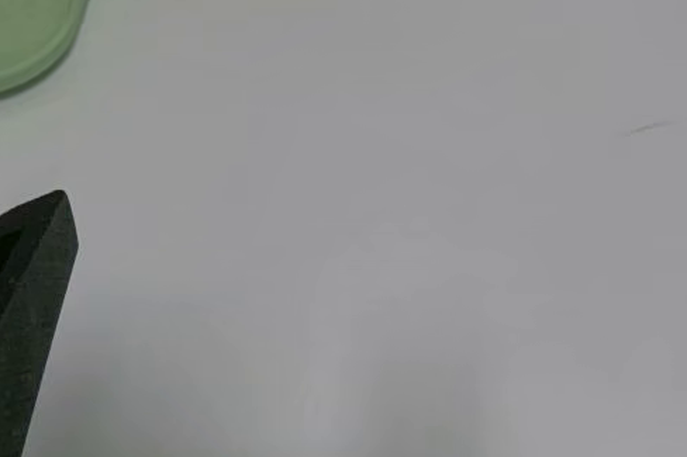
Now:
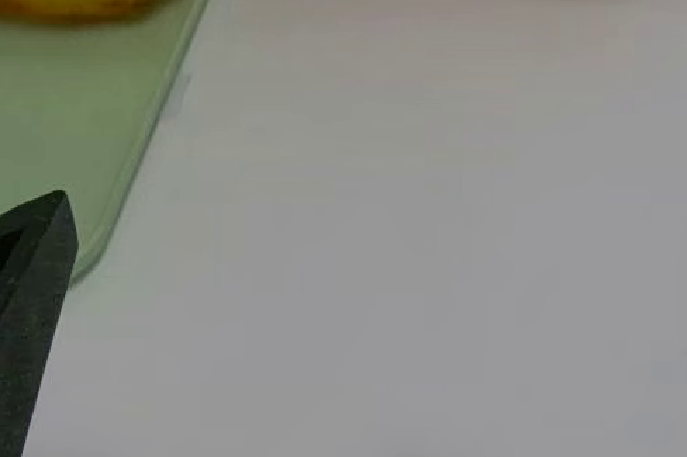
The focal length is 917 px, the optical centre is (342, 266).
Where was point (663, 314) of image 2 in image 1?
[616, 95]
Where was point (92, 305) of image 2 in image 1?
[68, 96]
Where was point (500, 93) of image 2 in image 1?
out of view
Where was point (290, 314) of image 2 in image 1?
[261, 100]
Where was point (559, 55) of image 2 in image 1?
out of view
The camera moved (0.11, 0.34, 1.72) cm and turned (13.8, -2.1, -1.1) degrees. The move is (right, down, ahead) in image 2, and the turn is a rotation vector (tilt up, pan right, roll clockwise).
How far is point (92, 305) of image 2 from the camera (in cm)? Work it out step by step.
In image 1: (68, 96)
Lens distortion: small
With the camera's turn undone = (68, 96) rotated by (-13.8, 2.1, 1.1) degrees = (109, 315)
Shift in x = 109 − 92 = 17 px
Pixels from centre = 109 − 342 = -233 px
Depth = (focal length × move right − pixels from centre × move ahead) ÷ shift = (917 × 0.11 − (-233) × 1.72) ÷ 17 = (100.87 − (-400.76)) ÷ 17 = 501.63 ÷ 17 = 29.5 cm
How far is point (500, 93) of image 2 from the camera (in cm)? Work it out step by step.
In image 1: out of view, so can't triangulate
Depth ≈ 37.7 cm
